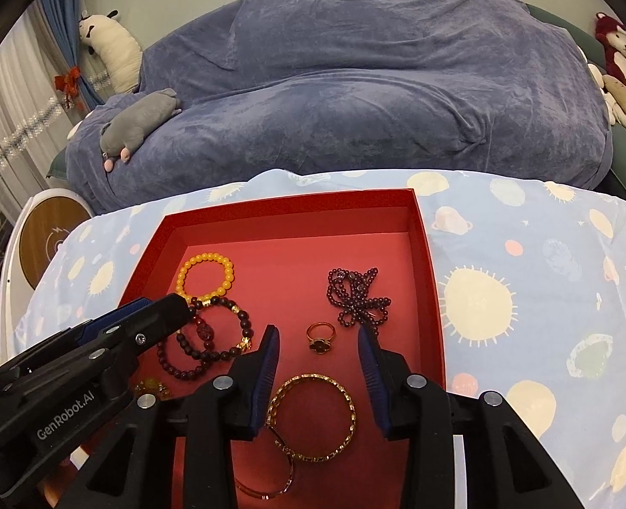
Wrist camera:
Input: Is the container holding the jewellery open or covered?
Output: The container is open at the top, leaving the jewellery exposed.
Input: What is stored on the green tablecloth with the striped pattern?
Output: The tablecloth is light blue with a space-themed print
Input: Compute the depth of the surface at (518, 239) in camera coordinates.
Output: 19.0cm.
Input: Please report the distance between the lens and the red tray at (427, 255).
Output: 14.7cm.
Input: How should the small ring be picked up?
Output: Gently, gripping its band
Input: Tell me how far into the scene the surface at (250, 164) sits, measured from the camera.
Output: 71.7cm.
